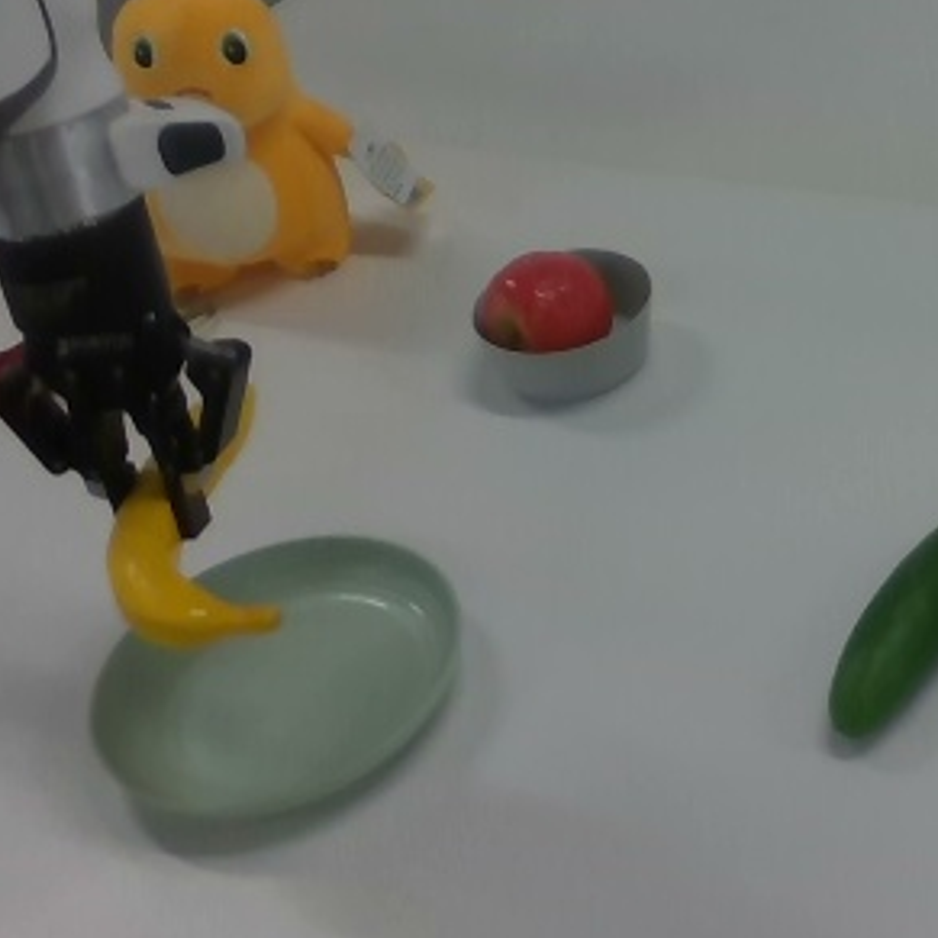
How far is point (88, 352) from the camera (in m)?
0.957
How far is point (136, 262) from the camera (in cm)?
93.3
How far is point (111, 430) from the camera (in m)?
0.986
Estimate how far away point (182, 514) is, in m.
0.988
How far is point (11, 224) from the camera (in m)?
0.896
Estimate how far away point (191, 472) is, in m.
0.981
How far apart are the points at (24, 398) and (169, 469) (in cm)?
8.0
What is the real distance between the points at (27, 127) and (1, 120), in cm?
5.5
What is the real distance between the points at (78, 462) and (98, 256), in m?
0.131
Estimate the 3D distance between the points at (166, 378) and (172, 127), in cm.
12.5
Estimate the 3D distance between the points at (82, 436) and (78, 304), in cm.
8.6
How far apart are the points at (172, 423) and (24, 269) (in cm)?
11.0
